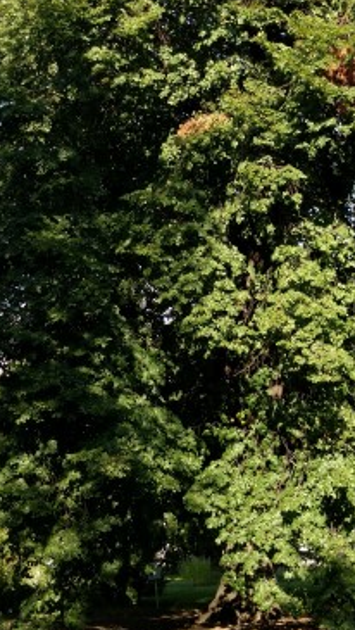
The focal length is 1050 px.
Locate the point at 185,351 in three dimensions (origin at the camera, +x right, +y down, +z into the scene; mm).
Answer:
(150, 655, 19501)

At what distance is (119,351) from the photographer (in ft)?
60.0

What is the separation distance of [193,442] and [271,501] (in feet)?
5.40

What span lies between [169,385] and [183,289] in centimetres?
290

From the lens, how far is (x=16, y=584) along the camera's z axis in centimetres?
2015

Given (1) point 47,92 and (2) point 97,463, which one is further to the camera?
(1) point 47,92

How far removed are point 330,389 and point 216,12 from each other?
6.99m

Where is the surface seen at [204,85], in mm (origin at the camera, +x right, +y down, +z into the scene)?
(463, -4010, 18183)

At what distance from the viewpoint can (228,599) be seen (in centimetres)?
2024

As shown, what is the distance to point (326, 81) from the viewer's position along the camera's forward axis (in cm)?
1664

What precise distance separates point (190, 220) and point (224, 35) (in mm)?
3315

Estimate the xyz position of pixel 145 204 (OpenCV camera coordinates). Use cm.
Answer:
(-56, -196, 1858)

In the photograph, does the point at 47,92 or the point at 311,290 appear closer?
the point at 311,290

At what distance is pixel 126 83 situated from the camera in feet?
64.4

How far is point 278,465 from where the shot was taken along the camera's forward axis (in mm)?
17877

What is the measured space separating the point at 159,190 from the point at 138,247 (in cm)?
128

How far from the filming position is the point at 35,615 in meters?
17.8

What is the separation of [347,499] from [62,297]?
19.0 feet

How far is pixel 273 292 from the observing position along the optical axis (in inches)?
717

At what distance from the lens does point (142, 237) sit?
18.4 meters
